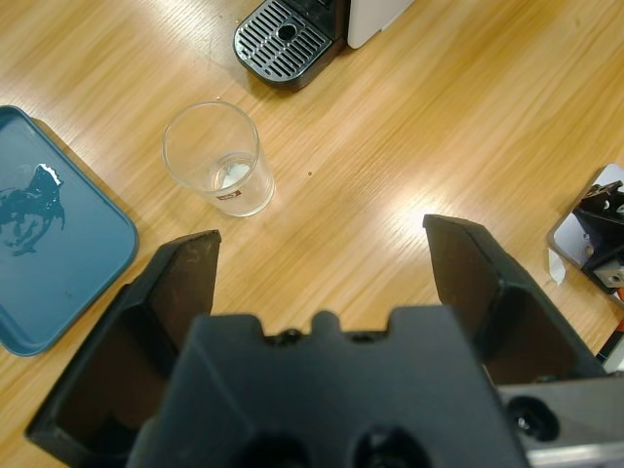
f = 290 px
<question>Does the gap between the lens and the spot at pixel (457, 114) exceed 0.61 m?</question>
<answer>no</answer>
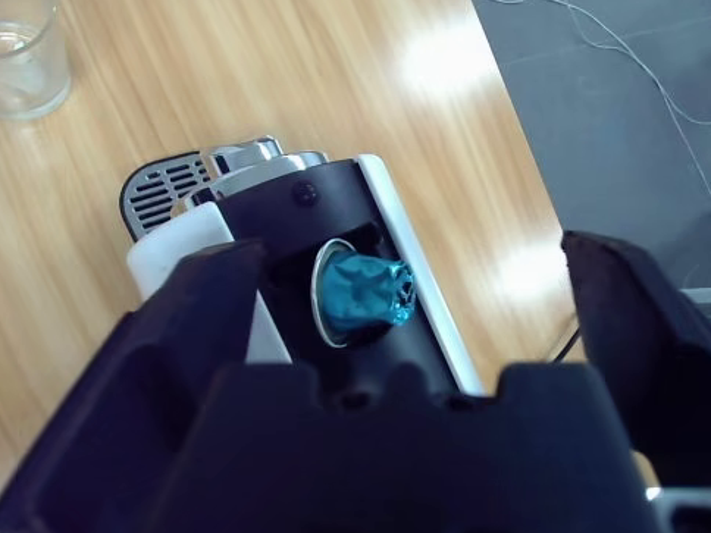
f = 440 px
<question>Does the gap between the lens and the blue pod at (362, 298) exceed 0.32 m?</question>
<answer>no</answer>
